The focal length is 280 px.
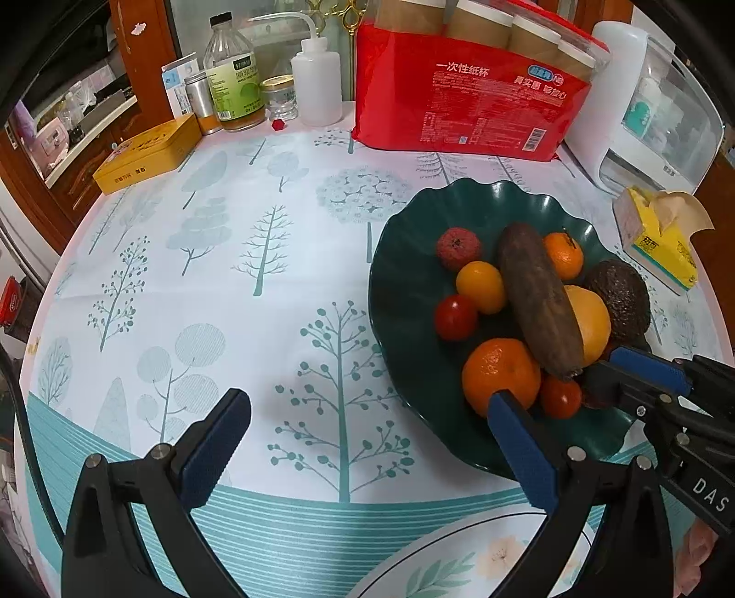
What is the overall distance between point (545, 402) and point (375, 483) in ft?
0.362

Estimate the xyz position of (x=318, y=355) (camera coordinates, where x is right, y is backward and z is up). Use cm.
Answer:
(-3.0, -17.3, -2.7)

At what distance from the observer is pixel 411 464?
0.143m

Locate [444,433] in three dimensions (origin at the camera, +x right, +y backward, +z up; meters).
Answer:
(0.039, -0.127, -0.060)

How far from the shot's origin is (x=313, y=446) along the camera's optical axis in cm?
14.7

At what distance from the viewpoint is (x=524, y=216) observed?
21.5cm

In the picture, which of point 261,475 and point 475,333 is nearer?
point 261,475

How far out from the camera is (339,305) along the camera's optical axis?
0.621 ft

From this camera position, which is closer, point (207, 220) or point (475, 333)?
point (475, 333)

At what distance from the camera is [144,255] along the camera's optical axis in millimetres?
215

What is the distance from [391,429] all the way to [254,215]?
0.209 meters

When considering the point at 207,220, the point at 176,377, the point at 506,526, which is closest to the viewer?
the point at 506,526

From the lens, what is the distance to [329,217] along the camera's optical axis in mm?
228

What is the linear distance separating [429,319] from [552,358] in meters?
0.082

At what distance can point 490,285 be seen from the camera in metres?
0.160

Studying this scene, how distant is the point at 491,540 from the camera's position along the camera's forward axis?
11.6 centimetres

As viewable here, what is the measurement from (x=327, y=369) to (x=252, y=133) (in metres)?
0.350

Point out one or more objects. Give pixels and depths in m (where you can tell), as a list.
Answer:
- yellow tin (146, 155): 0.255 m
- dark green scalloped plate (400, 284): 0.177 m
- white cabinet (653, 106)
- small red tomato (561, 397): 0.131 m
- white floral plate (481, 565)
